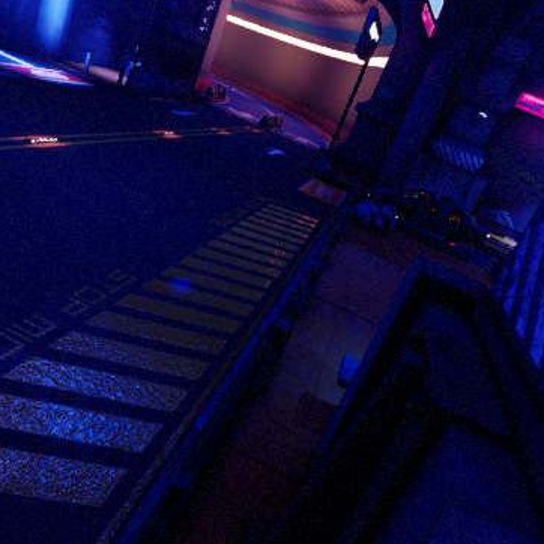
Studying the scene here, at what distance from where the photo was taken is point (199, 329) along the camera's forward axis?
764 centimetres

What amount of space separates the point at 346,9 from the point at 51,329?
4797 centimetres

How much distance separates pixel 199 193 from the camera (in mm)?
14098

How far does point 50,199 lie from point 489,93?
2276 cm

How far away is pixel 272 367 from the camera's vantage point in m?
6.20

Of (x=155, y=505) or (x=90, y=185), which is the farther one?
(x=90, y=185)

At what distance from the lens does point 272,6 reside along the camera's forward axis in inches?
2325

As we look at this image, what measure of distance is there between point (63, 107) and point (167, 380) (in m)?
14.6

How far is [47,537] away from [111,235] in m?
6.22

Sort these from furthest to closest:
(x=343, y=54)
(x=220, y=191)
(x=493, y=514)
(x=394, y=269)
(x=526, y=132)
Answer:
(x=343, y=54)
(x=526, y=132)
(x=220, y=191)
(x=394, y=269)
(x=493, y=514)

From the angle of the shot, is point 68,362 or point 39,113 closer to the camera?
point 68,362

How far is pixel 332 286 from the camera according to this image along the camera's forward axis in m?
10.9

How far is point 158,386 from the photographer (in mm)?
6153

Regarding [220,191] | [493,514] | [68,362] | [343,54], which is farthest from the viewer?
[343,54]

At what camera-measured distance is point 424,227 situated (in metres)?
18.3

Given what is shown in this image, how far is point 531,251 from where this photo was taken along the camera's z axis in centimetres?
372

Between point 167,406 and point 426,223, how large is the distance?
16410 millimetres

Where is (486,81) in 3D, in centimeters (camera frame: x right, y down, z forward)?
(1098, -980, 2378)

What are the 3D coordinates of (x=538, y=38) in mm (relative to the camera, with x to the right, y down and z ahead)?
(12684, -11156, 21837)

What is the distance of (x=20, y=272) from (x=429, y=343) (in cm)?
623

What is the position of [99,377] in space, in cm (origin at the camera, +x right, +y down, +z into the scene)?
(-206, 125, 592)

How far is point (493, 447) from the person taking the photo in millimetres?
2471
